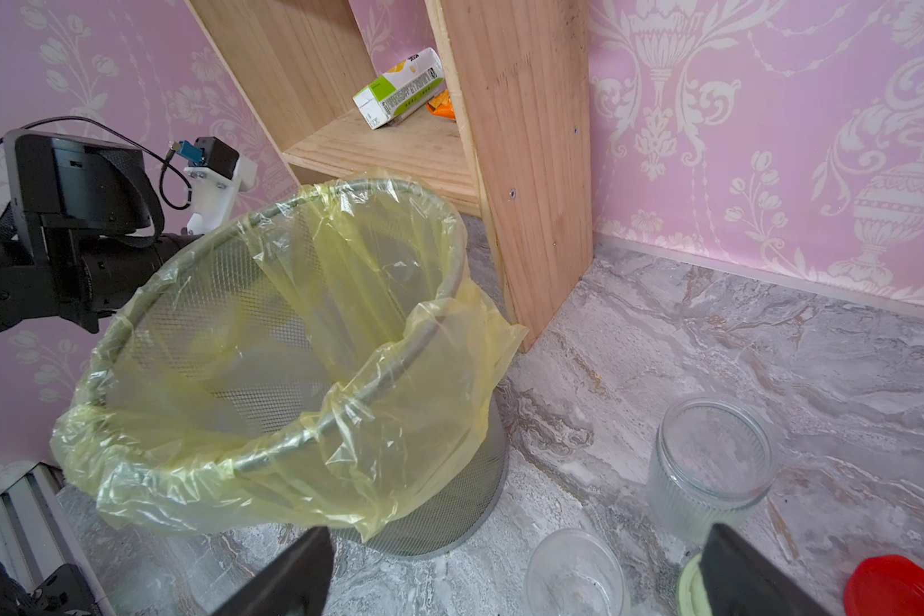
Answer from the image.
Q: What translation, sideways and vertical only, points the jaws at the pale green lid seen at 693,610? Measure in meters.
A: 0.149 m to the right / 0.245 m down
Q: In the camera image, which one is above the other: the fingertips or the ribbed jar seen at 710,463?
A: The ribbed jar seen at 710,463
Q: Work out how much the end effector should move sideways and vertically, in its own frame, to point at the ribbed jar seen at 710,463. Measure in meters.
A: 0.138 m to the right / 0.109 m down
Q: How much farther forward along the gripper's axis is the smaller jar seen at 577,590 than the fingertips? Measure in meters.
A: 0.148 m
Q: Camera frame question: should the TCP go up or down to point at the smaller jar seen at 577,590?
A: Down
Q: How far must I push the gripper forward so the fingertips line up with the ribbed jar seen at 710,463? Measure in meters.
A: 0.139 m
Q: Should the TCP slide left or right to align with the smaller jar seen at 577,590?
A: Right
